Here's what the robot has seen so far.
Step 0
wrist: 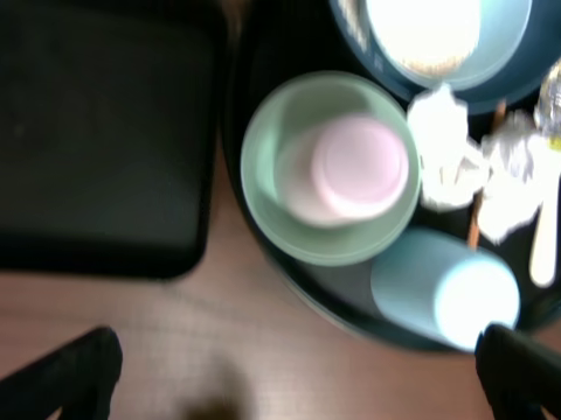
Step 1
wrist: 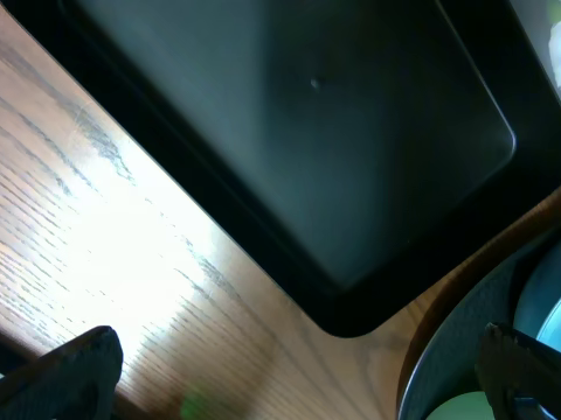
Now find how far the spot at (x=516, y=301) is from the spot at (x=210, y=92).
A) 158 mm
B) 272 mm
B
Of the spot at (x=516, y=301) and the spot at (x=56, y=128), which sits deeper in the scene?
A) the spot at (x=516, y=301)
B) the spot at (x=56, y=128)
A
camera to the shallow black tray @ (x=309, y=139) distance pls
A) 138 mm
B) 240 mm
B
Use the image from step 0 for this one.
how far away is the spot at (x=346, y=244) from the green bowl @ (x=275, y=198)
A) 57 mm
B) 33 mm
A
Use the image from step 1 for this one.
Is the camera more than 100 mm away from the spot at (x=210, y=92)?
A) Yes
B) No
A
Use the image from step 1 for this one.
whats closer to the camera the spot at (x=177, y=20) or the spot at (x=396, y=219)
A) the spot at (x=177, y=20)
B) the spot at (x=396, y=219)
A
